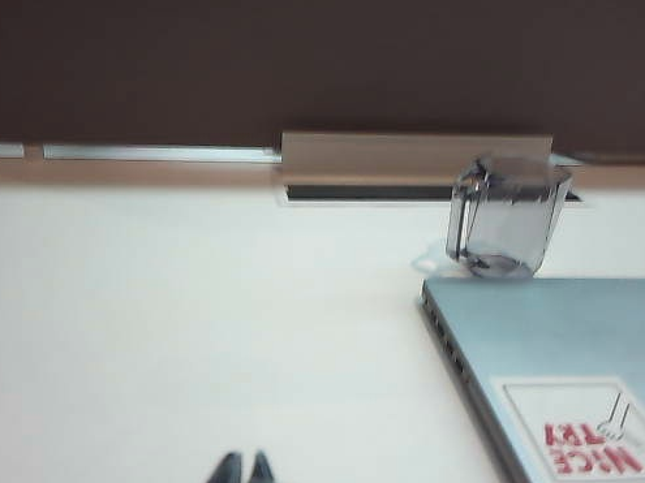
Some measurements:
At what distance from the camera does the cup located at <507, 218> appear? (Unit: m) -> It's about 0.520 m away.
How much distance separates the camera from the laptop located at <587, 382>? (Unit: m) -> Estimated at 0.399 m.
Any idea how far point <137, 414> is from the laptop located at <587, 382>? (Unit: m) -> They're about 0.292 m apart.
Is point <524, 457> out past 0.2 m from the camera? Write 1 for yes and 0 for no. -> 1
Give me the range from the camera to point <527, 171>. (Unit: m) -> Depth: 0.548 m.
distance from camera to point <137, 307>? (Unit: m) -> 0.475 m, roughly.
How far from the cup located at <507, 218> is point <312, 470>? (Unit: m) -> It comes to 0.288 m.
